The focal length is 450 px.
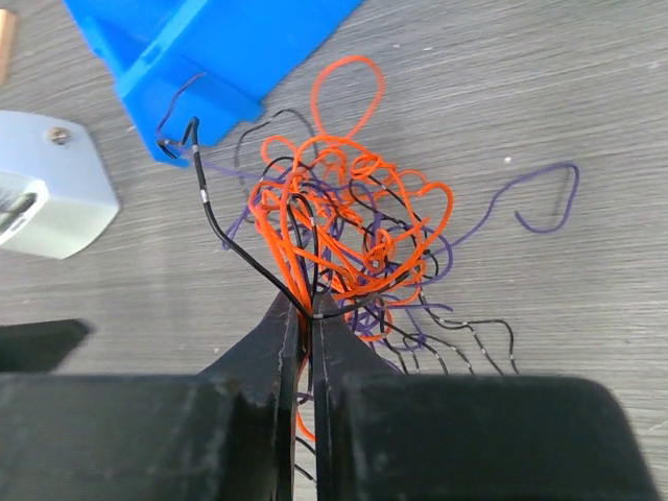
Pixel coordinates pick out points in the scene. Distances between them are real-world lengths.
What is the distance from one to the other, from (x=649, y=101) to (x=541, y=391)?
283 mm

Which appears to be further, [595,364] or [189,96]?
[189,96]

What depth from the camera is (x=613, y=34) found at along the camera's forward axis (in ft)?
0.85

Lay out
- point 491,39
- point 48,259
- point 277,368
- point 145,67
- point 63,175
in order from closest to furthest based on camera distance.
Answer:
point 277,368 < point 145,67 < point 491,39 < point 63,175 < point 48,259

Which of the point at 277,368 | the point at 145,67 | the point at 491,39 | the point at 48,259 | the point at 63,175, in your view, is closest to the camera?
the point at 277,368

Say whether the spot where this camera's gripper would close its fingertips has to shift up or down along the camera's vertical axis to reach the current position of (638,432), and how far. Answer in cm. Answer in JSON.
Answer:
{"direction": "down", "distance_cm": 8.1}

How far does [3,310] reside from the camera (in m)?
0.45

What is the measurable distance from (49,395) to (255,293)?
31.1cm

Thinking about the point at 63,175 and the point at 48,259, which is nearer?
the point at 63,175

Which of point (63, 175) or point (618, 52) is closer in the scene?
point (618, 52)

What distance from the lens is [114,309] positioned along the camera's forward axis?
0.40 meters

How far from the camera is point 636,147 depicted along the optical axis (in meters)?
0.25

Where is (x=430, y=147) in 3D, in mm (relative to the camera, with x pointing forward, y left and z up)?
(295, -62, 67)

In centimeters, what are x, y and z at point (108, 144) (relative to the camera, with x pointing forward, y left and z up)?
(40.5, 20.8, 9.7)

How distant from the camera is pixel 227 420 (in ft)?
0.12

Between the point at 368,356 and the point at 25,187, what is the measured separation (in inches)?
14.05

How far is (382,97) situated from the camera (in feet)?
1.01

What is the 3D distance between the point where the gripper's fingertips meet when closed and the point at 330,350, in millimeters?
56

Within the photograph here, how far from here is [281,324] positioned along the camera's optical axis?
11.2 centimetres

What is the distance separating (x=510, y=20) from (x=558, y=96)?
0.187 feet

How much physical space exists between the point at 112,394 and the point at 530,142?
0.935ft

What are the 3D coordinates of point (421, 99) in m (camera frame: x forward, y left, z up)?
(0.299, -0.057, 0.099)

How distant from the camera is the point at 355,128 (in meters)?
0.32

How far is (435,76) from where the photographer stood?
295 millimetres

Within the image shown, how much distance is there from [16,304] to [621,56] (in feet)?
1.80

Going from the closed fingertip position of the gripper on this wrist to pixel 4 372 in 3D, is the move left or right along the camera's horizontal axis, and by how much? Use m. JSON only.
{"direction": "left", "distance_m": 0.185}

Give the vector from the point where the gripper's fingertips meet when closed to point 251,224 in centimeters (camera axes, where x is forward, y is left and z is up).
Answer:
(19.5, 5.5, 3.7)
